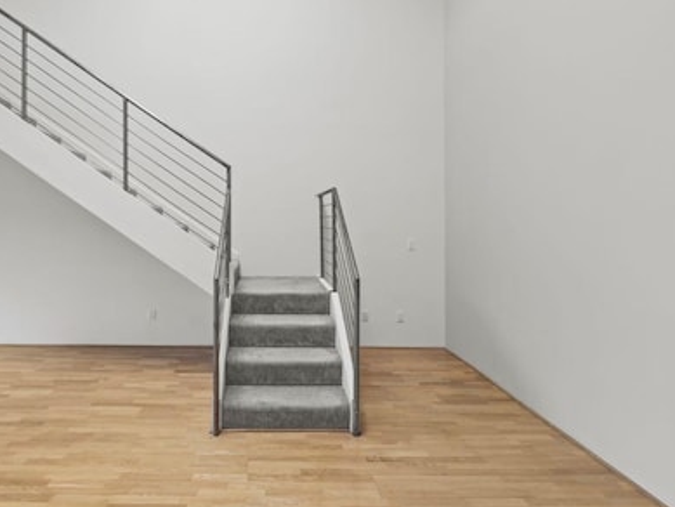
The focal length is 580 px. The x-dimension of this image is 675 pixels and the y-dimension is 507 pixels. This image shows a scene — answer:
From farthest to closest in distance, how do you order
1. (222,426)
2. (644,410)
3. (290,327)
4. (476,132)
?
(476,132) > (290,327) > (222,426) > (644,410)

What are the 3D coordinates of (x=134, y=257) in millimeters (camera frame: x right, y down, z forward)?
(-2325, 50, 6396)

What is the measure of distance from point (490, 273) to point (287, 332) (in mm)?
2012

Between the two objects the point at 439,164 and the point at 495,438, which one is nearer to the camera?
the point at 495,438

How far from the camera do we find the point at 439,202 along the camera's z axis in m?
6.80

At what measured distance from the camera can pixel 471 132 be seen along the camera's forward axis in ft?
19.4

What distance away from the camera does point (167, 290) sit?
21.2ft

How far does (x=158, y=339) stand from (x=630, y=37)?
17.4 ft

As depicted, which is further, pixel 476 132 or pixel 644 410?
pixel 476 132

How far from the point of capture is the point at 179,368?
5582 mm

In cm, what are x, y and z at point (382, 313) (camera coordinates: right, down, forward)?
(49, 67, 679)

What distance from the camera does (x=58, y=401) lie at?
447 cm

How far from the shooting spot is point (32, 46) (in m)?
6.17

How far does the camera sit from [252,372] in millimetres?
4370

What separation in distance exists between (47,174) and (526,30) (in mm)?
4249

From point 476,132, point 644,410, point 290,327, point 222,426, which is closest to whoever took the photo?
point 644,410

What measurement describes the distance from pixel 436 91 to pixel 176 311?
12.9 ft

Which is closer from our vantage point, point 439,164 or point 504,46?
point 504,46

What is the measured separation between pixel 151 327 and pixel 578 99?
4.85 m

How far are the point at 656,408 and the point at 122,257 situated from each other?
205 inches

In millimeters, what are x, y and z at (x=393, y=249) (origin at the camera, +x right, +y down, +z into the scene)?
(616, -62, 6764)

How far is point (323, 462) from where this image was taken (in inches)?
141

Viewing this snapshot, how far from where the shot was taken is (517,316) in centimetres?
492
